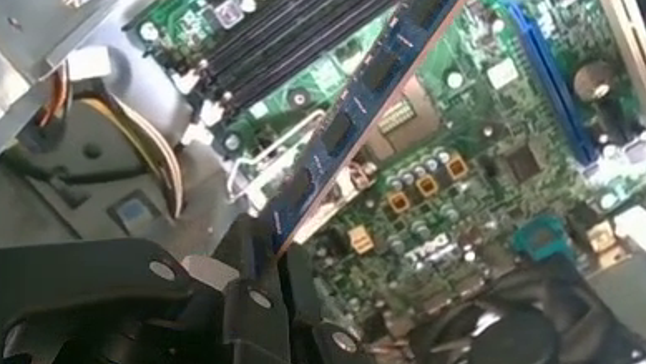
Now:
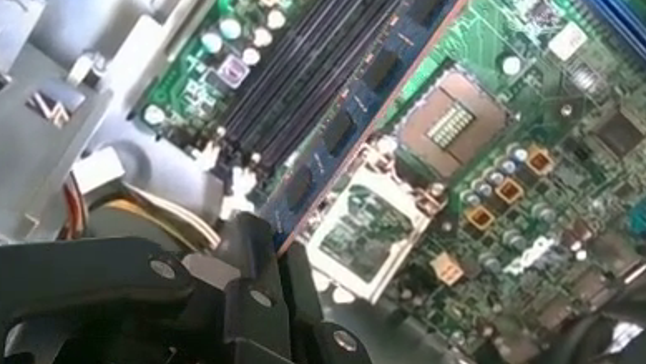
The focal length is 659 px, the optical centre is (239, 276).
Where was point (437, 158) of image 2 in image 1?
[377, 142]
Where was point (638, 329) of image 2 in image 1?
[497, 318]
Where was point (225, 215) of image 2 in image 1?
[185, 141]
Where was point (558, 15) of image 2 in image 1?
[500, 49]
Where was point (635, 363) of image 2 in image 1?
[487, 341]
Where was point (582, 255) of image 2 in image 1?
[470, 256]
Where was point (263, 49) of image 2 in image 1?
[260, 1]
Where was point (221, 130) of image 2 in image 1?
[204, 62]
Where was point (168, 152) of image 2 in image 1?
[151, 69]
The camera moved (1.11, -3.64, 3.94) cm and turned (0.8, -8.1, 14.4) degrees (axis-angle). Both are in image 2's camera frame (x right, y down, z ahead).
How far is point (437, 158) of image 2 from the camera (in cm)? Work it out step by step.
Match in image 1: (377, 142)
Lens distortion: small
With the camera's turn undone = (377, 142) rotated by (-0.8, 8.1, -14.4) degrees = (438, 104)
Shift in y = 104 - 158 = -54 px
Pixels from centre = 104 - 276 = -172 px
Depth = (focal length * move down - pixels from centre * move ahead) / shift = (659 * (-3.64) - (-172) * 3.94) / (-54) = (-2398.76 - (-677.68)) / (-54) = -1721.08 / (-54) = 31.9 cm
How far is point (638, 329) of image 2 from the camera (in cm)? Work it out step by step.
Match in image 1: (497, 318)
Lens distortion: small
With the camera's turn undone = (497, 318) rotated by (-0.8, 8.1, -14.4) degrees = (614, 248)
Shift in y = 248 - 329 = -81 px
Pixels from centre = 248 - 276 = -28 px
Depth = (focal length * move down - pixels from centre * move ahead) / shift = (659 * (-3.64) - (-28) * 3.94) / (-81) = (-2398.76 - (-110.32)) / (-81) = -2288.44 / (-81) = 28.3 cm
